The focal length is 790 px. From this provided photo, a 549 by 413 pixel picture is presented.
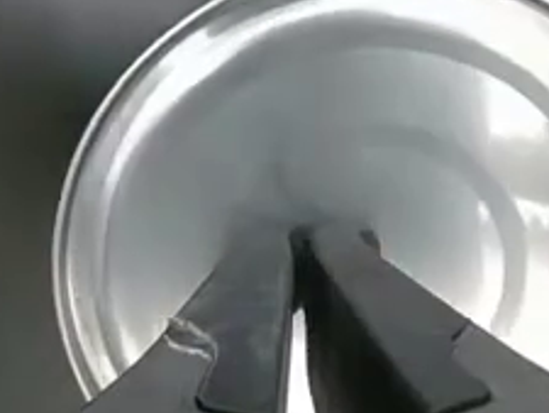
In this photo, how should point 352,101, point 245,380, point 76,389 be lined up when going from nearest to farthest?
point 245,380, point 352,101, point 76,389

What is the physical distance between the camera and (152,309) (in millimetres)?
132

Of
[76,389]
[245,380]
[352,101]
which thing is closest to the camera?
[245,380]

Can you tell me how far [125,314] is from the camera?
0.13m

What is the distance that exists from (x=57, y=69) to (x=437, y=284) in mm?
71

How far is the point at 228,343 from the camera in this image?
0.07 metres

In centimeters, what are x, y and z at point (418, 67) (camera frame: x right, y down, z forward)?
(2.2, -2.2, 12.3)

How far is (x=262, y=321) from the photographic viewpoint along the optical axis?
0.249ft

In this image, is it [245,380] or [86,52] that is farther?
[86,52]

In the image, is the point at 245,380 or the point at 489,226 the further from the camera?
the point at 489,226

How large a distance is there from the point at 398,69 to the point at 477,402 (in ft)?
0.23

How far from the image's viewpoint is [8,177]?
135 millimetres

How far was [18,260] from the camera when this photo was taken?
0.14 m

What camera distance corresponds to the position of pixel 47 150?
13.3cm

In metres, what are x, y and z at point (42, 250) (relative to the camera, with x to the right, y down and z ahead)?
(-0.041, 0.007, 0.138)

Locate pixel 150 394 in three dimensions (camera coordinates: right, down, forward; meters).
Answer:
(-0.010, 0.014, 0.063)

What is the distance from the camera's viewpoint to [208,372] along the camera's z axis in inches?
2.61

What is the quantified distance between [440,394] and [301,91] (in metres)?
0.07

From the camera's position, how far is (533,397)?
0.209 feet

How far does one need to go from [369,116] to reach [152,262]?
0.04 metres

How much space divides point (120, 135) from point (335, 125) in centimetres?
3.5

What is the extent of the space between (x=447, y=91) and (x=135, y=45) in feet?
0.17
